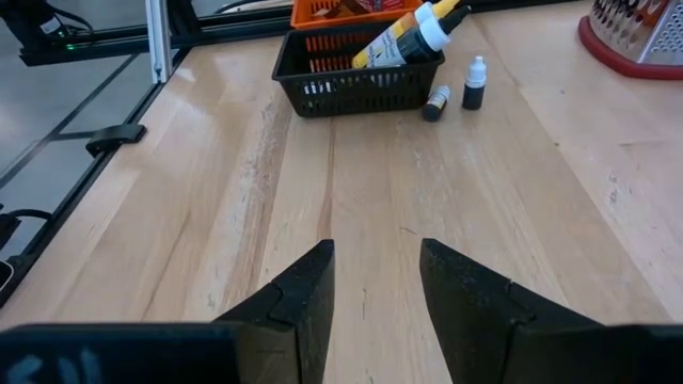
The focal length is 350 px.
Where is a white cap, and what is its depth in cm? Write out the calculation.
Position in the image: (475, 80)
Edge pixels: (475, 57), (475, 86)
Size in pixels = 86 - 57 = 29 px
Actual size ≈ 2.6 cm
Depth = focal length * actual size / size in pixels = 350 * 2.6 / 29 = 31.4 cm
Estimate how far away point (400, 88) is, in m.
0.33
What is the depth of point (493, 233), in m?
0.24
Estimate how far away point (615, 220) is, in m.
0.23
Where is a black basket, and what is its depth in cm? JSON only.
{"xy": [331, 90], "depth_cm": 32.9}
